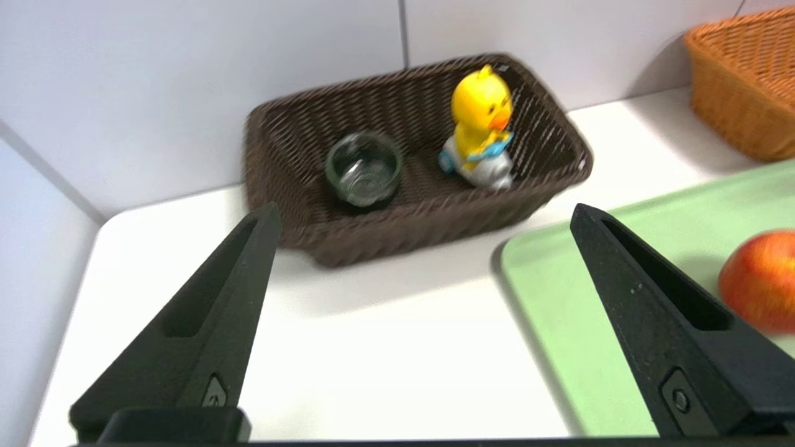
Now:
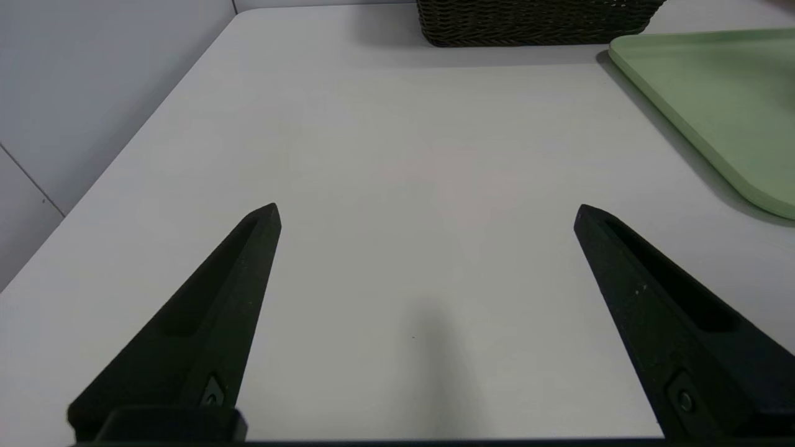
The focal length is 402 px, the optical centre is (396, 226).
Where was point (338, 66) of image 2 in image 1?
hidden
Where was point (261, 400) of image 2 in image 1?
out of view
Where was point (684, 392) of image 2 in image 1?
on the gripper
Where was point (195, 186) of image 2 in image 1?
out of view
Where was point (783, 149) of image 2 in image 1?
hidden
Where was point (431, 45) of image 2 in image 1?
[322, 265]
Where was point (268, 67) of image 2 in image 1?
hidden
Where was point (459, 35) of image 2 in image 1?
[348, 260]
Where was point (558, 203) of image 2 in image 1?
out of view
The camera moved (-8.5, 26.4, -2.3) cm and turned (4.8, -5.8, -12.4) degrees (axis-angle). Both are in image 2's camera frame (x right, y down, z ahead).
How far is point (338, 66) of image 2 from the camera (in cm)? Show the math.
In image 1: hidden, so can't triangulate
Estimated depth ~ 41.4 cm
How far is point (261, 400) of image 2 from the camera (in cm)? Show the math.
In image 1: out of view, so can't triangulate
Estimated depth ~ 17.5 cm
